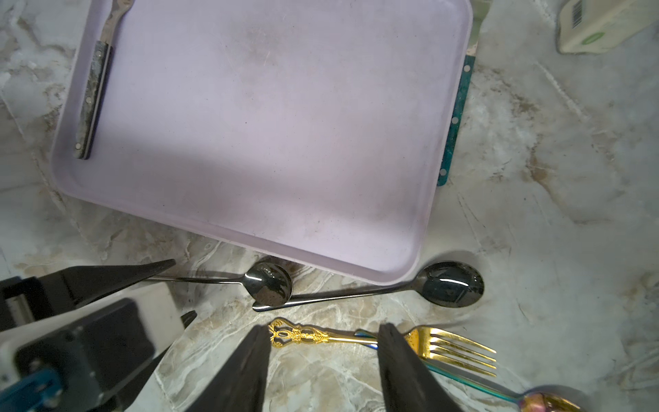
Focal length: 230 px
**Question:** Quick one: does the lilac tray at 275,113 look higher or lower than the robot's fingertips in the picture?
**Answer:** higher

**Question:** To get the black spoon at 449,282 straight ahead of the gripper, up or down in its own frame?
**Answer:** down

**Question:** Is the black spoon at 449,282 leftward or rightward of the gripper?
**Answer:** right

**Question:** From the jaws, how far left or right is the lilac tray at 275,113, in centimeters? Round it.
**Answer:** 5 to the left

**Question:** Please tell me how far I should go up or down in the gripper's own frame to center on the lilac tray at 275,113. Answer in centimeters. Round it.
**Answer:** 6 up

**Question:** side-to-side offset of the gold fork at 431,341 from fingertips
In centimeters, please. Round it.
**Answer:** 10 to the right

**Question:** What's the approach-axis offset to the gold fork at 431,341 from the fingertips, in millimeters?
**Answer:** 79

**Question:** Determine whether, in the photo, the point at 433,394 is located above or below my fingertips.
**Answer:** below

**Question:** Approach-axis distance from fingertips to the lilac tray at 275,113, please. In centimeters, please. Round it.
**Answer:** 18

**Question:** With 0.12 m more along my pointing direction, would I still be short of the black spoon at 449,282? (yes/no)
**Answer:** no

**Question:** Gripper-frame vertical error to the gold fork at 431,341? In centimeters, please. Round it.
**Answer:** 11 down

